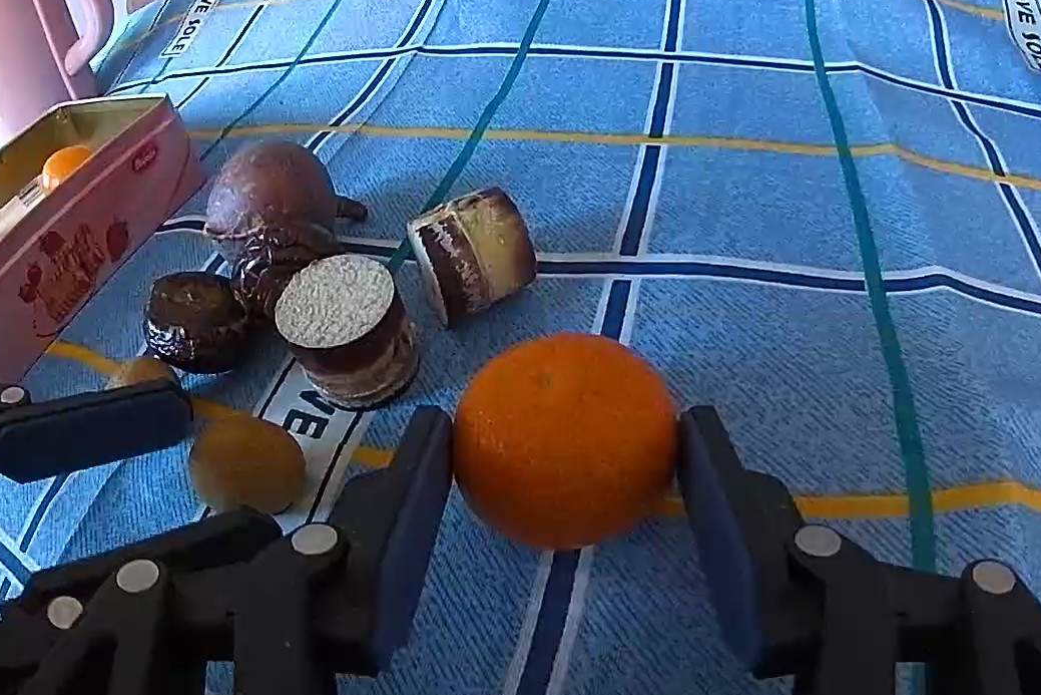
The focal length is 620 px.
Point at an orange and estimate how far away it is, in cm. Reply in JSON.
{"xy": [564, 439], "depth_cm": 10.6}
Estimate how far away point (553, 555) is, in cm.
12.4
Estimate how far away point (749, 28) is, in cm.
30.9
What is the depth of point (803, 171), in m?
0.220
